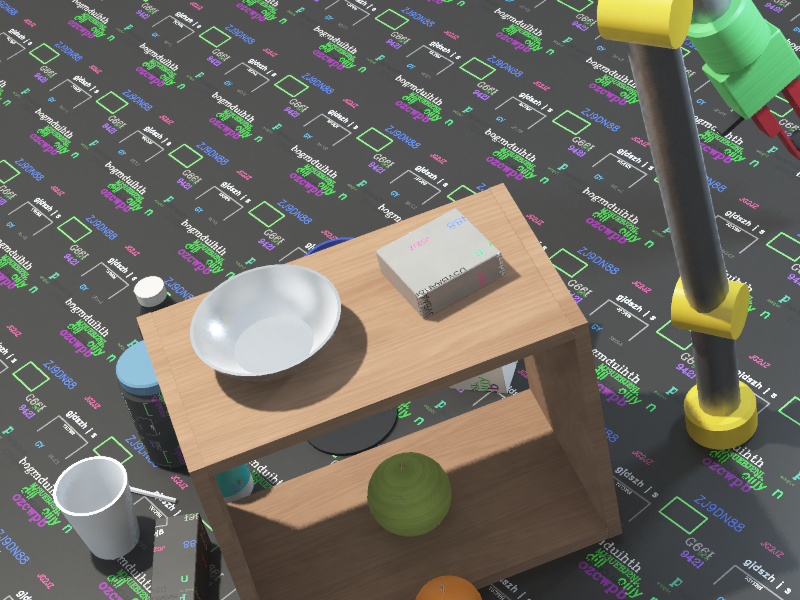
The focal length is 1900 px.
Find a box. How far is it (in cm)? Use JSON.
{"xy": [440, 263], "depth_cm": 161.4}
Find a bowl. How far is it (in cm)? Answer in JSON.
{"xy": [266, 322], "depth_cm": 163.6}
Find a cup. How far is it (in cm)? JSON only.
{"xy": [99, 505], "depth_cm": 187.7}
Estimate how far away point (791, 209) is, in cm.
202.9
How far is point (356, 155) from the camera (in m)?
2.23
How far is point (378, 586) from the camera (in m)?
1.76
